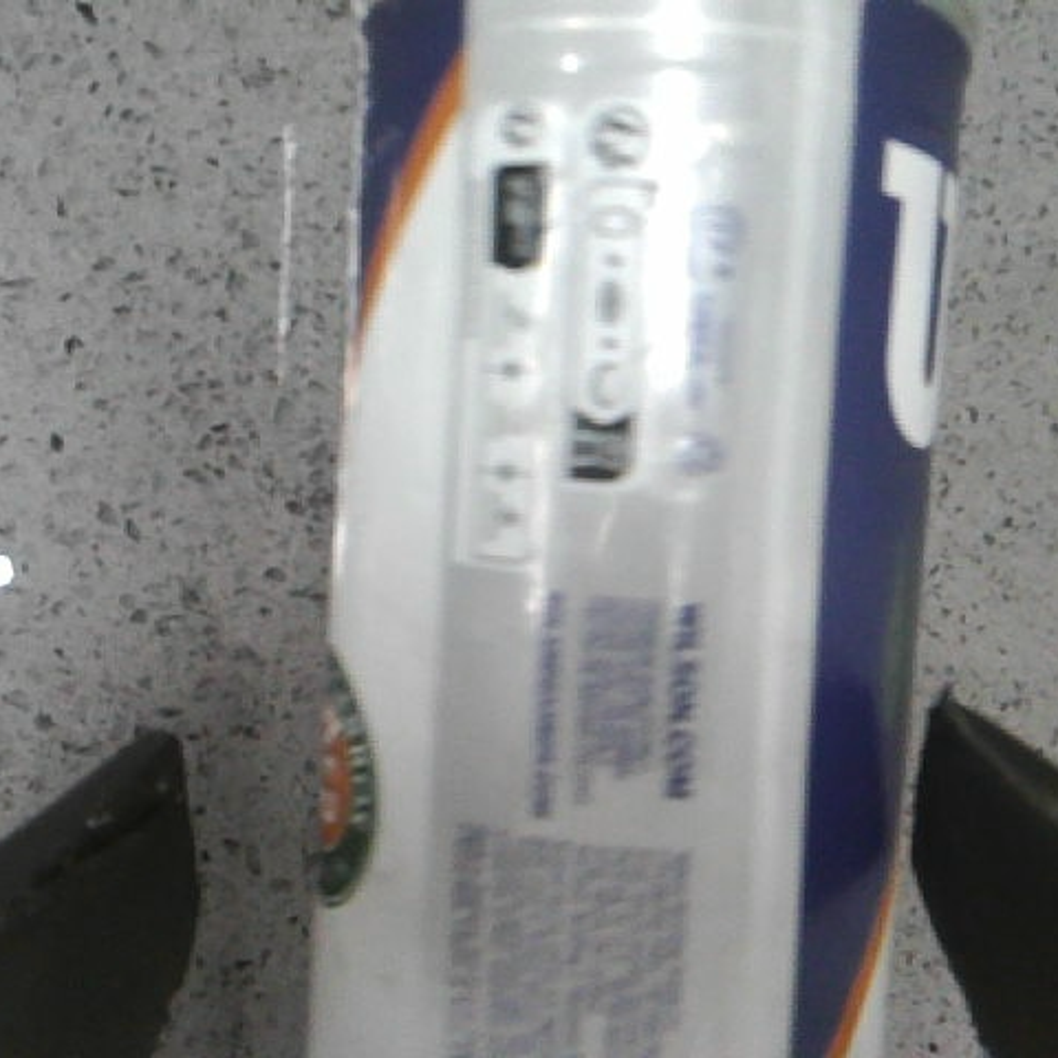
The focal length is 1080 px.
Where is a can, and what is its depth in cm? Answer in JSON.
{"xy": [646, 364], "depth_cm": 8.1}
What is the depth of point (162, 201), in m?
0.151
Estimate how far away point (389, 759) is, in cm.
8.8
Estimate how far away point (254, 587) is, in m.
0.159
